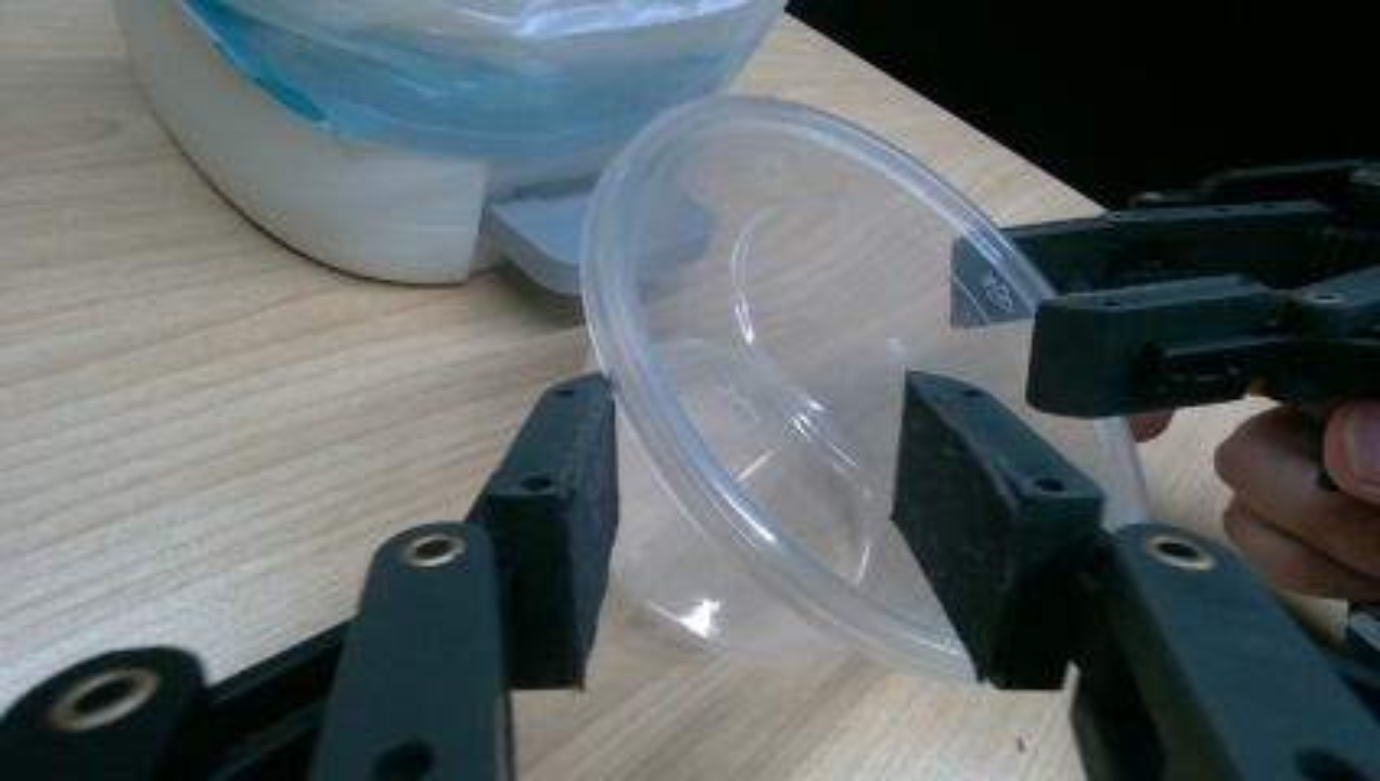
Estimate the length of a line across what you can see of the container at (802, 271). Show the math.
Real size ≈ 12.5 cm
Edge pixels: (616, 579), (996, 228)
Apparent size = √((996 - 616)² + (579 - 228)²) = 517 px
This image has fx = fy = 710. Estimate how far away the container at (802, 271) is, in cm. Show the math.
Distance from the camera = focal length · real size / apparent size = 710 · 12.5 / 517 = 17.2 cm
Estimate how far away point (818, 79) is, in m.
0.488
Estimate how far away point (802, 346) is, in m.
0.192
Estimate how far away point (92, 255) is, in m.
0.178
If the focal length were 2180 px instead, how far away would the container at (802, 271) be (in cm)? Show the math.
Distance from the camera = focal length · real size / apparent size = 2180 · 12.5 / 517 = 52.7 cm
